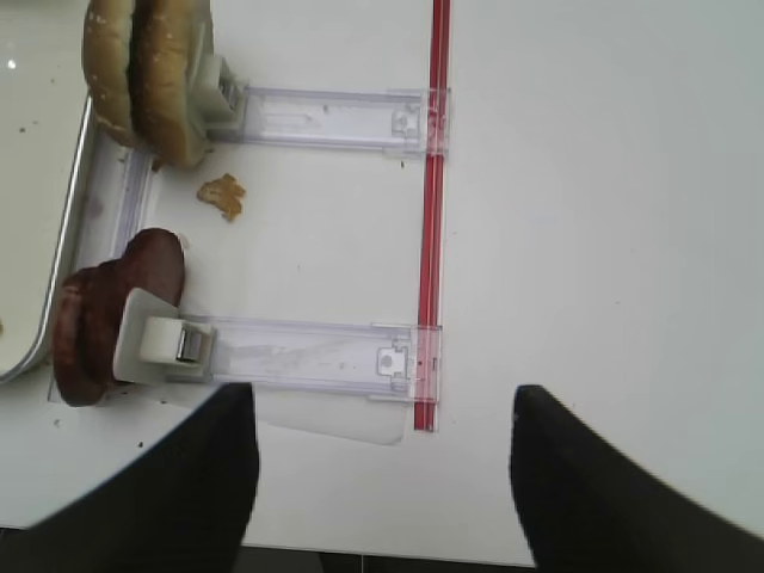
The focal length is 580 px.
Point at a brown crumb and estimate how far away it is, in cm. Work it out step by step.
Position in the image: (223, 195)
Opposite edges: (207, 181), (241, 207)
Span in the image = √((241 − 207)² + (207 − 181)²) = 43 px
Actual span ≈ 2.4 cm
Distance = focal length × actual span ÷ span in the image = 580 × 2.4 ÷ 43 = 32.4 cm
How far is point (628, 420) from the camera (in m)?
0.290
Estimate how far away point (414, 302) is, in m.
0.305
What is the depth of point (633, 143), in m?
0.327
